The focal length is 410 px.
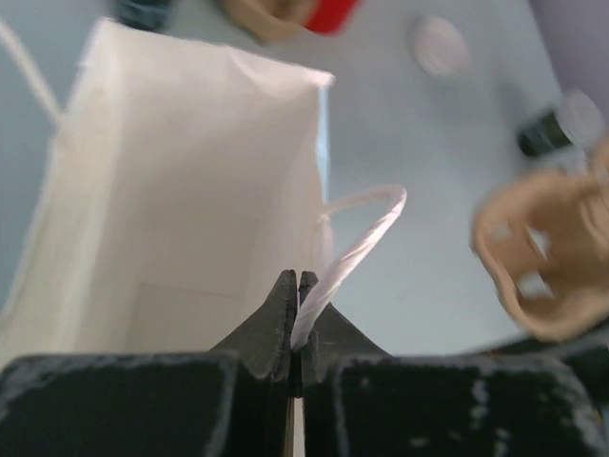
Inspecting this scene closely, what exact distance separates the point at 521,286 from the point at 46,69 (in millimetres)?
489

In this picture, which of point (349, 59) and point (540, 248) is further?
point (349, 59)

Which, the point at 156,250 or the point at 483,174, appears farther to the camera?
the point at 483,174

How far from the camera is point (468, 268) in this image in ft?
1.898

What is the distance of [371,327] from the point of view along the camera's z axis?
0.492 m

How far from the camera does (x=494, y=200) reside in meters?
0.284

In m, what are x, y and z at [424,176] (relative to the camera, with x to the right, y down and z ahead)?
(0.173, -0.075, 0.590)

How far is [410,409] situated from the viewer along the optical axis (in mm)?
31

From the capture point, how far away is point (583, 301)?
0.278 m

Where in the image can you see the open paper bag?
(183, 209)

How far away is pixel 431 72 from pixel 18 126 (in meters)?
0.565

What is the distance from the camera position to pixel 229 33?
1.710ft

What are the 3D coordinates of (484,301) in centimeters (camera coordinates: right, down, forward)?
(25.4, 10.3, 57.5)

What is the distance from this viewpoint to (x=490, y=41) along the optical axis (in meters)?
0.746

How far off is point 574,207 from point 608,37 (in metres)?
0.719

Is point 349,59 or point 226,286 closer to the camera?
point 226,286

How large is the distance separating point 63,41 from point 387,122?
0.412 meters

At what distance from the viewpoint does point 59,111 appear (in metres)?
0.414
